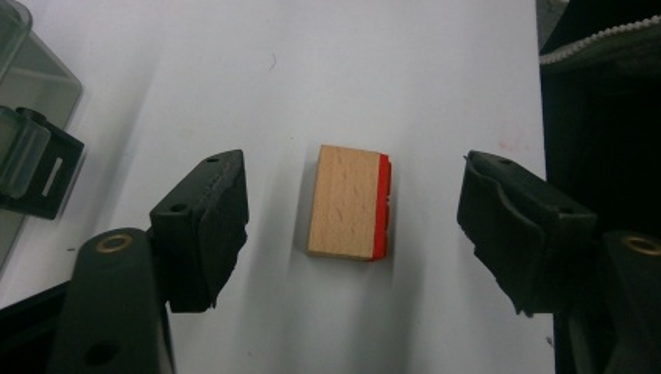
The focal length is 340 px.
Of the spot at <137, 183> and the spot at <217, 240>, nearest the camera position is the spot at <217, 240>.
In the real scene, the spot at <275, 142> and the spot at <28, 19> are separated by 7.8cm, point to point.
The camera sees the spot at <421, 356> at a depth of 11.1cm.
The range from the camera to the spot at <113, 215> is 11.3cm.
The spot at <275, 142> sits 12.7cm from the camera.
